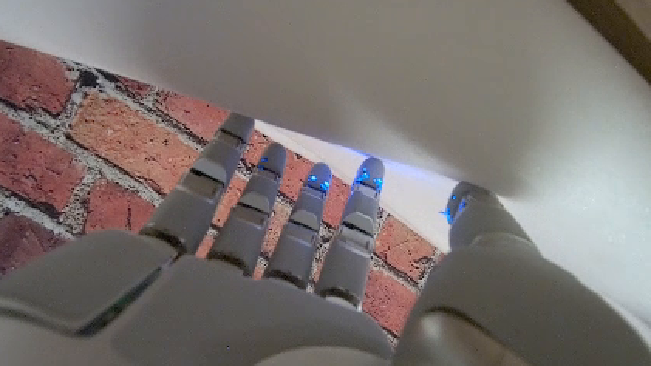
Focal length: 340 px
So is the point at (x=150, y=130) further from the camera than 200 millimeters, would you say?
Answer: yes
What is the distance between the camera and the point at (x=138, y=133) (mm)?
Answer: 336 millimeters
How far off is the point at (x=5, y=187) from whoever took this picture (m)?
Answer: 0.306 meters
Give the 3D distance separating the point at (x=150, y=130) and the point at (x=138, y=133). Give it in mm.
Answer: 12 millimeters
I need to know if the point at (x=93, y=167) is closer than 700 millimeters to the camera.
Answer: yes
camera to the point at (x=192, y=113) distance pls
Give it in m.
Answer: 0.350 meters
